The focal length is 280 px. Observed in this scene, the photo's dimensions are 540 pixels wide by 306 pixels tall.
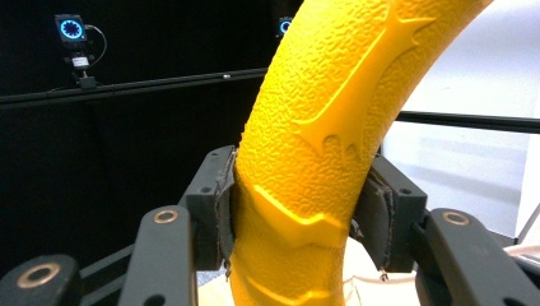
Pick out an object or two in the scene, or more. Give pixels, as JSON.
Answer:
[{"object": "yellow ring", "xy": [319, 147]}]

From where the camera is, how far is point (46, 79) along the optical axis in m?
0.90

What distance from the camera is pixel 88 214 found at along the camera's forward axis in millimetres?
1094

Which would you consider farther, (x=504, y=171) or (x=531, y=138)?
(x=504, y=171)

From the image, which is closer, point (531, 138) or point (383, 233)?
point (383, 233)

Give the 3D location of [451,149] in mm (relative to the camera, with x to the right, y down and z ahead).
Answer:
(980, -16, 1482)

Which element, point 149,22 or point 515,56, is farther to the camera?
point 515,56

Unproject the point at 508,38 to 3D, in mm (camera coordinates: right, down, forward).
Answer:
(1051, -500, 1209)

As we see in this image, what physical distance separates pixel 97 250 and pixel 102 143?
45.4 cm

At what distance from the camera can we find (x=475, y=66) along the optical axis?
1320 mm

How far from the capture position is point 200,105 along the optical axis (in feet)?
4.08

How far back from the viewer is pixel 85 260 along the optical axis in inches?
44.27

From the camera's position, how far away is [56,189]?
3.318 feet

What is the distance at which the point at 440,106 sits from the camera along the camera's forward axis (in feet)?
4.86

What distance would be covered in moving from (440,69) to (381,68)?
1.68 m

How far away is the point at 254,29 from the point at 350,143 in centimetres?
136.9

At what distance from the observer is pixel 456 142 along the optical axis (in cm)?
145.7

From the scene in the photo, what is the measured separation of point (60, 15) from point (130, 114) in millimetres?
381
